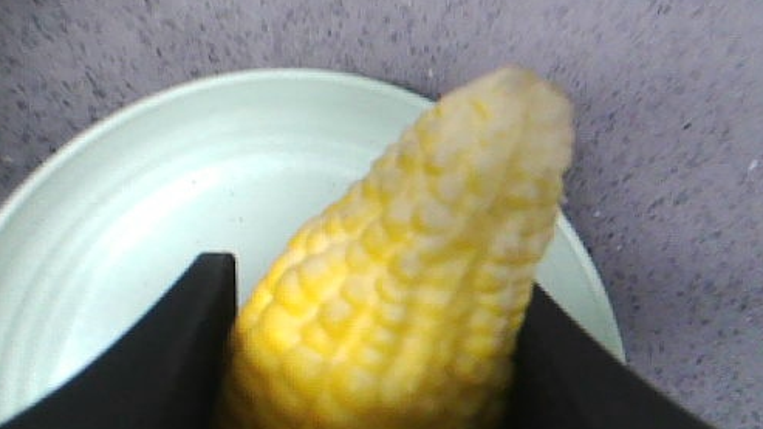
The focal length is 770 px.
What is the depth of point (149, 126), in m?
0.231
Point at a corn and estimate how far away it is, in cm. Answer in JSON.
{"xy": [369, 370], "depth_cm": 9.1}
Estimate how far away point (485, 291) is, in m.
0.094
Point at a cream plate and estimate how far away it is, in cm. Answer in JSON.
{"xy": [218, 164], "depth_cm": 24.0}
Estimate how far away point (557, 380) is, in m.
0.083
